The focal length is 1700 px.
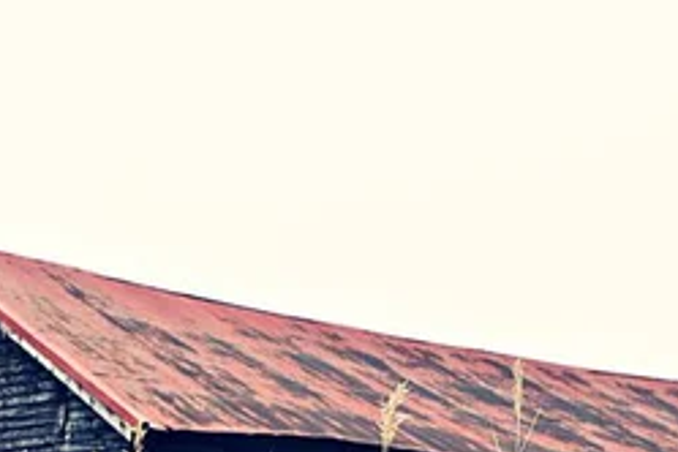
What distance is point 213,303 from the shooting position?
75.2ft

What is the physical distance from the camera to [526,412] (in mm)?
22785

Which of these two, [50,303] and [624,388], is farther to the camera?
[624,388]

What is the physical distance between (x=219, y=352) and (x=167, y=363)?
1.61 meters

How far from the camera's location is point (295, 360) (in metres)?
21.1

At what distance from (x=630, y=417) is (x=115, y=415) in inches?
427

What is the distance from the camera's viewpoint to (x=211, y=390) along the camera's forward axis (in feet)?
58.6

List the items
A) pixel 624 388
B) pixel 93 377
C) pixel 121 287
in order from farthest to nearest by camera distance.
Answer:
pixel 624 388 > pixel 121 287 > pixel 93 377

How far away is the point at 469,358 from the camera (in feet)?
84.1

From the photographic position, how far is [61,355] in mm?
17083

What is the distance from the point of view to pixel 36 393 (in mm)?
17800

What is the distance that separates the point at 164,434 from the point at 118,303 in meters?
4.22

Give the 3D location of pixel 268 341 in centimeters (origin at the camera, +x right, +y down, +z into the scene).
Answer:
(-91, 149, 2175)

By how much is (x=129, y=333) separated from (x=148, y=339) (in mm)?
230

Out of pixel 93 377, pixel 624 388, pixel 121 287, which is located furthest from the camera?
pixel 624 388

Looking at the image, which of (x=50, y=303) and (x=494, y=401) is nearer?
(x=50, y=303)

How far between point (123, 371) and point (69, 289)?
3192 mm

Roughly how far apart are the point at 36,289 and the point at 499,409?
252 inches

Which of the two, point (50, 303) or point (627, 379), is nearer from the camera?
point (50, 303)

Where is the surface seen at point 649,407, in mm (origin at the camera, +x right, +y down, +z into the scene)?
(4855, 2838, 26641)

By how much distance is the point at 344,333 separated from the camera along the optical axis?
2420 centimetres

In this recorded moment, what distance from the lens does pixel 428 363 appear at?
79.4ft

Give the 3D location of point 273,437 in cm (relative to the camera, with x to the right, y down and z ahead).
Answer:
(-67, 217, 1734)
